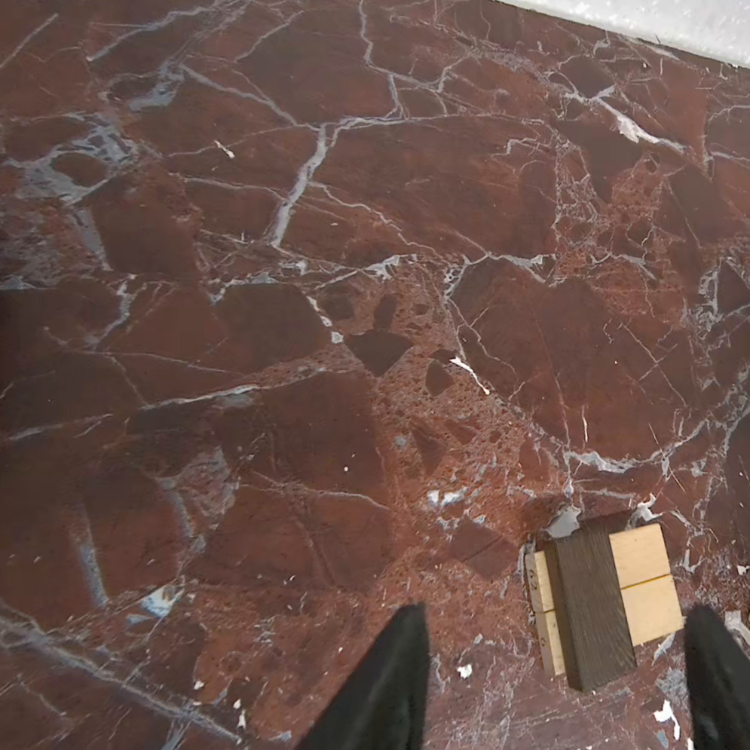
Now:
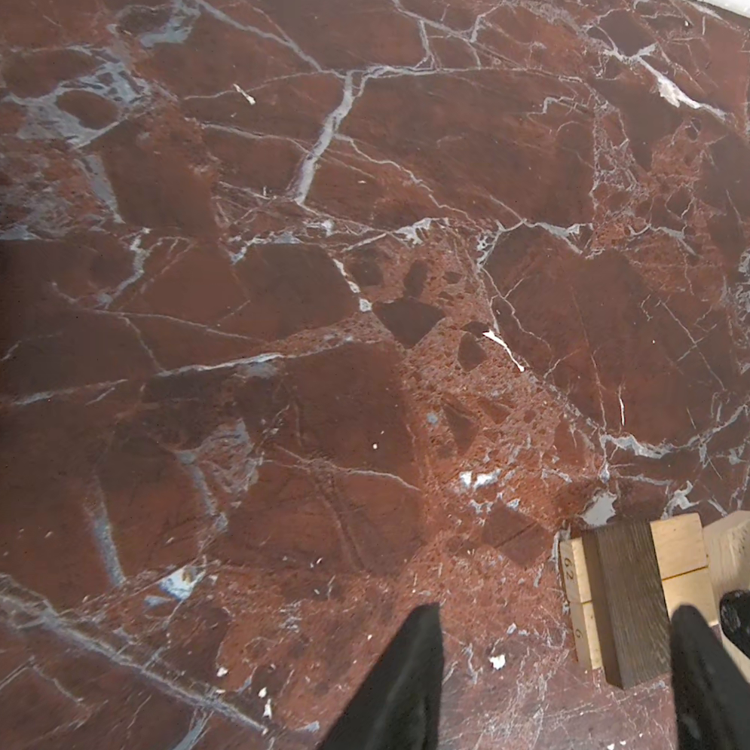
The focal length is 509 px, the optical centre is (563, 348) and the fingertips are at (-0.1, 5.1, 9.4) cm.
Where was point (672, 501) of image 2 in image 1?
[636, 513]
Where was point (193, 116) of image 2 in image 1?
[176, 171]
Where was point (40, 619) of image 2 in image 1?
[27, 639]
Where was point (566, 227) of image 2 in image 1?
[530, 258]
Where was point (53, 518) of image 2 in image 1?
[42, 544]
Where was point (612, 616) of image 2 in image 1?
[573, 623]
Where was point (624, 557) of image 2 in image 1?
[583, 566]
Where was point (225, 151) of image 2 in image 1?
[206, 202]
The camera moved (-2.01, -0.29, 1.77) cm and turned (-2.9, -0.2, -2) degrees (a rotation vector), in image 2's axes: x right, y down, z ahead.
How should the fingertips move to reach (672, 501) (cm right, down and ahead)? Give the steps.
Same point in image 1: (636, 513)
Lens distortion: small
With the camera's turn undone = (636, 513) rotated by (2.9, 0.2, 2) degrees = (631, 487)
Shift in x = 631 − 672 = -41 px
Pixels from centre = 631 − 563 = 68 px
Depth = (focal length × move right − pixels from centre × move ahead) / shift = (509 × (-2.01) − 68 × 1.77) / (-41) = (-1023.09 − 120.36) / (-41) = -1143.45 / (-41) = 27.9 cm
Right of the camera ≈ 6.0 cm
Down from the camera ≈ 7.8 cm
Offset = (right, down, depth) − fingertips = (6.0, 7.8, 27.9) − (-0.1, 5.1, 9.4) = (6.1, 2.7, 18.5) cm
Between the fingers? no
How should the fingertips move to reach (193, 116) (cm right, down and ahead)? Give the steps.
Same point in image 1: (176, 171)
Lens distortion: small
With the camera's turn undone = (176, 171) rotated by (2.9, 0.2, 2) degrees = (178, 128)
Shift in x = 178 − 193 = -15 px
Pixels from centre = 178 − 563 = -385 px
Depth = (focal length × move right − pixels from centre × move ahead) / shift = (509 × (-2.01) − (-385) × 1.77) / (-15) = (-1023.09 − (-681.45)) / (-15) = -341.64 / (-15) = 22.8 cm
Right of the camera ≈ -16.6 cm
Down from the camera ≈ -9.8 cm
Offset = (right, down, depth) − fingertips = (-16.6, -9.8, 22.8) − (-0.1, 5.1, 9.4) = (-16.5, -14.9, 13.4) cm
Between the fingers? no
